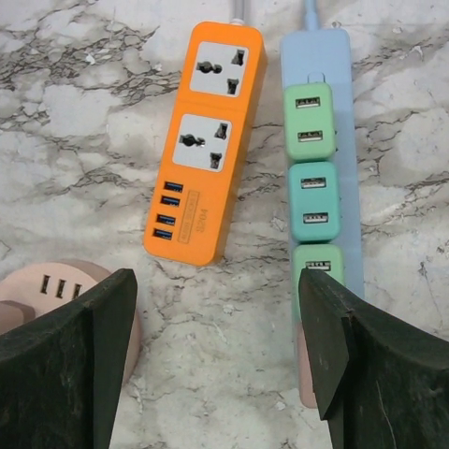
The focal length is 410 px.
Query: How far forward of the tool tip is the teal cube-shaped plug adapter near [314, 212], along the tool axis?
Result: 5.6 centimeters
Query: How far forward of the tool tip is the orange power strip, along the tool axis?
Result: 12.9 centimeters
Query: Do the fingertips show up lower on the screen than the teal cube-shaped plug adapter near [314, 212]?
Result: yes
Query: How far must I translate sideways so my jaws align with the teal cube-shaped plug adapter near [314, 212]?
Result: 4.7 centimeters to the right
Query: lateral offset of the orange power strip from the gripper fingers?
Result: 1.0 centimeters to the left
